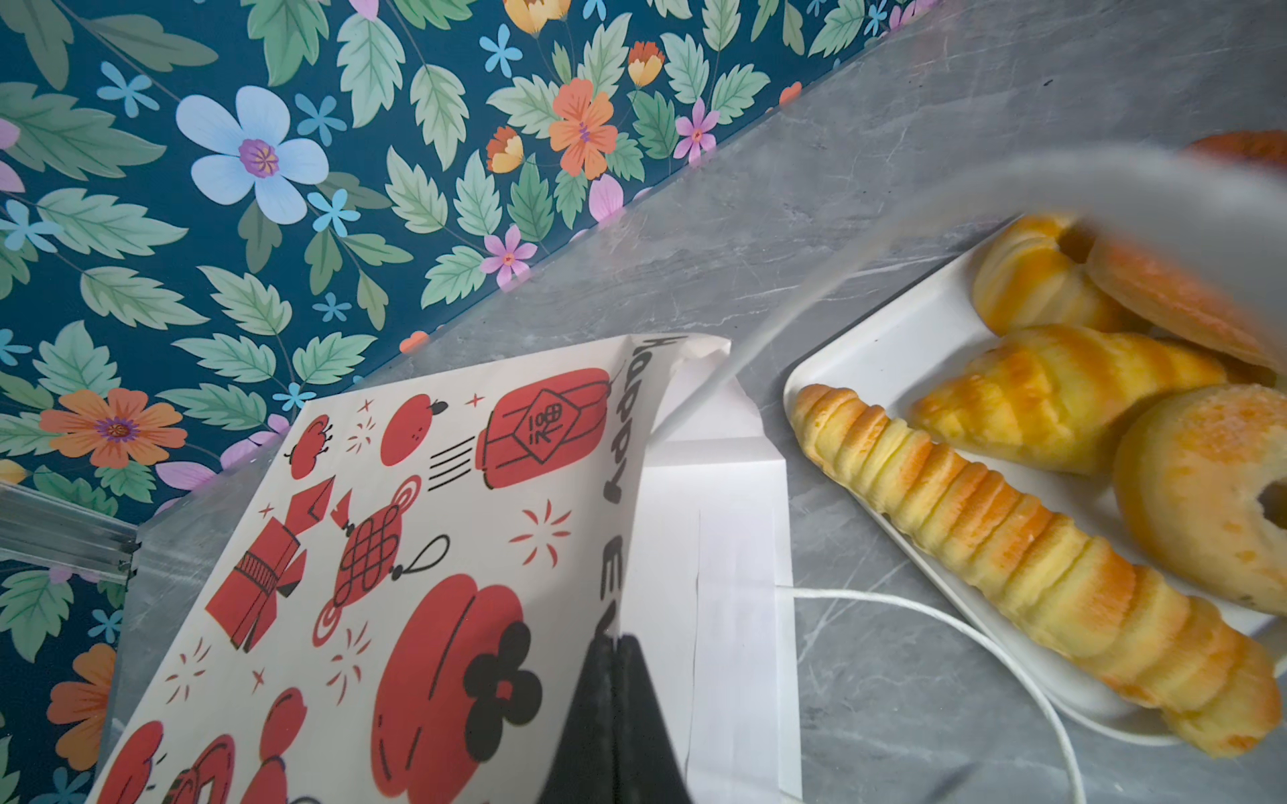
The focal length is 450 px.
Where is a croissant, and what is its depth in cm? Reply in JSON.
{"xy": [1096, 607], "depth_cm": 18.0}
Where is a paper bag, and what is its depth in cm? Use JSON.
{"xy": [409, 598], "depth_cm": 15.9}
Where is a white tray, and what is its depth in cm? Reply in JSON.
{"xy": [909, 347], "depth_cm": 29.8}
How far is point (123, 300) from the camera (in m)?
0.35
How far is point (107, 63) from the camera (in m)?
0.28
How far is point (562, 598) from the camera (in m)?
0.12
